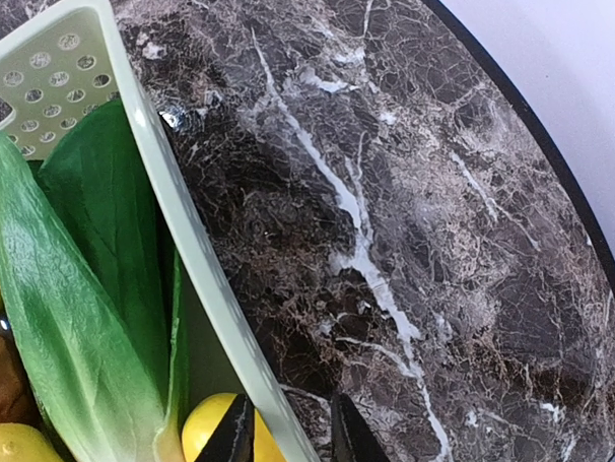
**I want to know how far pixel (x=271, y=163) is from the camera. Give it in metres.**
The range from the camera to pixel (x=271, y=163) is 0.174 meters.

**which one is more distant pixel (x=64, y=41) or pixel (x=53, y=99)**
Given pixel (x=64, y=41) and pixel (x=53, y=99), the farther one from the lens is pixel (x=53, y=99).

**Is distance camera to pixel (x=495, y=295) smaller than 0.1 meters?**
No.

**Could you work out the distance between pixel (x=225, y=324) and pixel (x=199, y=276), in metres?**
Straight-line distance, pixel (x=225, y=324) to pixel (x=199, y=276): 0.014 meters.

